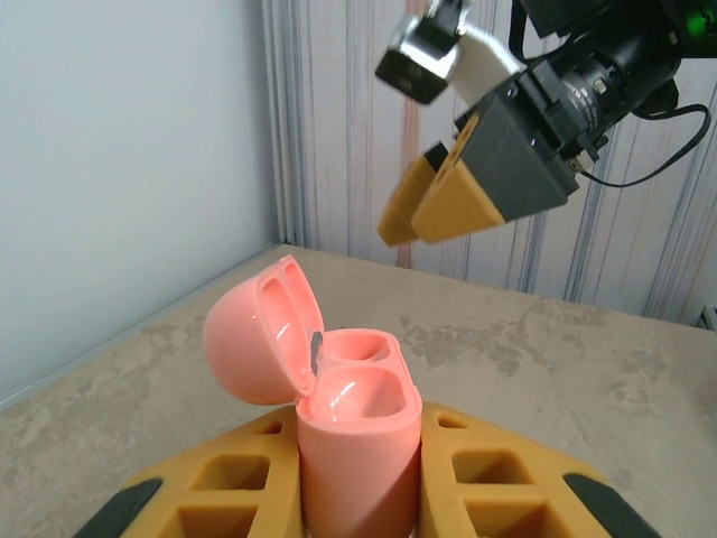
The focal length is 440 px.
From the lens, the surface at (45,73) is about 514 mm away.
Checking the surface at (500,77) against the surface at (532,218), the farther from the camera turns out to be the surface at (532,218).
The camera sees the surface at (435,272) at a depth of 821 mm.
The distance between the camera and the surface at (511,336) comes out to 574 mm.
Measured from the camera, the surface at (550,441) is 417 mm away.
The distance from the camera to the surface at (250,247) is 929 mm.
